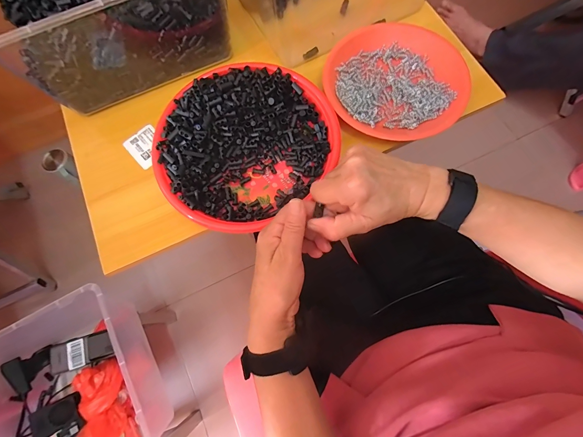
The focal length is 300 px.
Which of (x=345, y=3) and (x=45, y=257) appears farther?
(x=45, y=257)

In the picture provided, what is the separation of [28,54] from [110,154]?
14.8 cm

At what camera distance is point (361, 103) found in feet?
1.35

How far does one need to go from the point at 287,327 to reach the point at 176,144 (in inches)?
10.65

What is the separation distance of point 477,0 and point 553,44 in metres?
0.58

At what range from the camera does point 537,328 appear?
0.32 metres

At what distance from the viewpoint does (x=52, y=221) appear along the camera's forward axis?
101.8 cm

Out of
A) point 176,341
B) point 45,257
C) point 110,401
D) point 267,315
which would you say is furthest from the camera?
point 45,257

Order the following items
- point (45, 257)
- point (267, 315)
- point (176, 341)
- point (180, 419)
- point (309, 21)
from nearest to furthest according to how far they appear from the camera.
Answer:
point (267, 315)
point (309, 21)
point (180, 419)
point (176, 341)
point (45, 257)

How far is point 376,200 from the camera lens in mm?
271

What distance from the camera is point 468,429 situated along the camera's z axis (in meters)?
0.23

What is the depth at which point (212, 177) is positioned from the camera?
0.39 m

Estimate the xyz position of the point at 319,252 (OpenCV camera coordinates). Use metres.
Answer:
(0.030, 0.037, 0.320)

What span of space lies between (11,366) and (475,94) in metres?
0.97

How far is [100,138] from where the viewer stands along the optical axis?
1.525 ft

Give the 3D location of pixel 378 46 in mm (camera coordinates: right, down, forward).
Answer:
(132, -261, 452)

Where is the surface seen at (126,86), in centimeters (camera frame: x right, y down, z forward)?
(-24.0, -19.2, 43.2)

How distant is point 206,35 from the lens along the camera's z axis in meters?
0.41

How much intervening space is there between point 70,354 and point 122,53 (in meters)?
0.55

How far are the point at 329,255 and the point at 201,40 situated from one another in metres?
0.40

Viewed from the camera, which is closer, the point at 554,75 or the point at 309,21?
the point at 309,21

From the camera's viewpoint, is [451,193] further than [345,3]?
No

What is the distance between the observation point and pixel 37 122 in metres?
1.06
